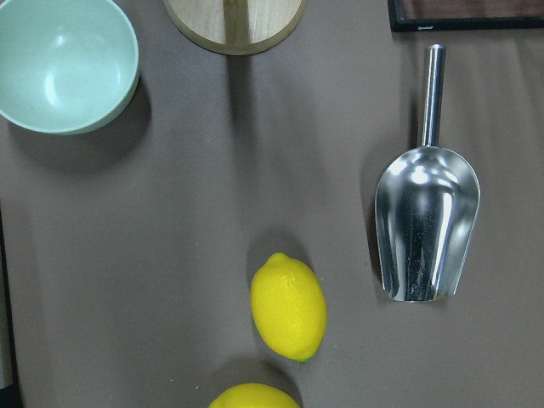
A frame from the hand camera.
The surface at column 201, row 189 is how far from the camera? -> It's 38.4 centimetres away.
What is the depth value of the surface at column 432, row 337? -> It's about 38.2 centimetres away.
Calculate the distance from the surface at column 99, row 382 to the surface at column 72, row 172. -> That's roughly 19.6 centimetres.
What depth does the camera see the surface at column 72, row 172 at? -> It's roughly 37.7 centimetres from the lens.
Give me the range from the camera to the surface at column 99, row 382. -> Roughly 35.6 centimetres.
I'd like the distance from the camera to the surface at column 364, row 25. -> 41.6 centimetres.
